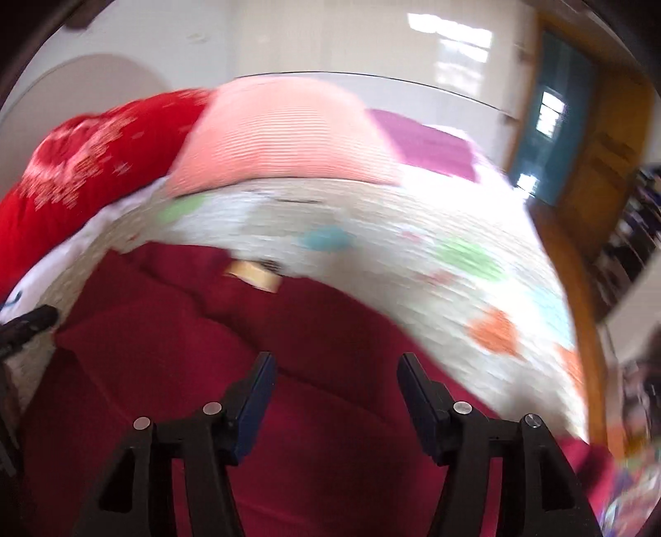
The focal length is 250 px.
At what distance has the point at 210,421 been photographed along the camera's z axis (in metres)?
0.066

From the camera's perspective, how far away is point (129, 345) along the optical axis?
0.189 metres

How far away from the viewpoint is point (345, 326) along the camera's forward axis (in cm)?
22.5

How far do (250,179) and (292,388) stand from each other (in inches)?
15.13

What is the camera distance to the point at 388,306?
248 millimetres

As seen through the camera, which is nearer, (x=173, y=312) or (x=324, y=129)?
(x=173, y=312)

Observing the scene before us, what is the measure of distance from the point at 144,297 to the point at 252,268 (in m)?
0.131

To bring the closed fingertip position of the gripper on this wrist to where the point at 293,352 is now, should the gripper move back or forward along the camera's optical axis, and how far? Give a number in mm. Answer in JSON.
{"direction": "forward", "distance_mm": 79}

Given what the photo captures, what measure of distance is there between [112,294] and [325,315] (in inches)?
10.27

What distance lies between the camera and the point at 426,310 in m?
0.245

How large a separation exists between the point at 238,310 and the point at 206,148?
0.338 meters

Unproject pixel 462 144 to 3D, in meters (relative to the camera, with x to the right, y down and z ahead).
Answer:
(0.441, -0.497, 0.680)

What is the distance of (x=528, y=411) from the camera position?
0.169 meters

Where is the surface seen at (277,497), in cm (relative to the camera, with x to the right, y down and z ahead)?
(-3.7, 14.0, 12.8)

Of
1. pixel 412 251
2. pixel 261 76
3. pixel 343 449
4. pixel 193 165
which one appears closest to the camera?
pixel 343 449

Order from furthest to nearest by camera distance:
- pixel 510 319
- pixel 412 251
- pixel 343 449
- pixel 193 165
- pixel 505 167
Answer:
pixel 505 167 → pixel 193 165 → pixel 412 251 → pixel 510 319 → pixel 343 449

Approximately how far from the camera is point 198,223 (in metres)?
0.338

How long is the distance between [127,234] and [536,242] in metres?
0.765

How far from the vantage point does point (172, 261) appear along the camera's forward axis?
0.879ft

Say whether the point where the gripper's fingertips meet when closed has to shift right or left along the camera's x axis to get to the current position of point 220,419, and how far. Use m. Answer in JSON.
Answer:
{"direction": "left", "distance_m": 0.037}

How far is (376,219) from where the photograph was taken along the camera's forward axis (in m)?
0.356

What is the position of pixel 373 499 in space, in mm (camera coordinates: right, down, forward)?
(28, 142, 130)

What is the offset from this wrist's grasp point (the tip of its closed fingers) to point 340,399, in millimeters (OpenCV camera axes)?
(5, 45, 53)

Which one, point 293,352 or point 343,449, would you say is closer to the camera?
point 343,449

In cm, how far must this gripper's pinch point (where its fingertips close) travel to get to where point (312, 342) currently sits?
8.8

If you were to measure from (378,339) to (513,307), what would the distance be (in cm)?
18.2

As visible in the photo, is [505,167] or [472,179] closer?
[472,179]
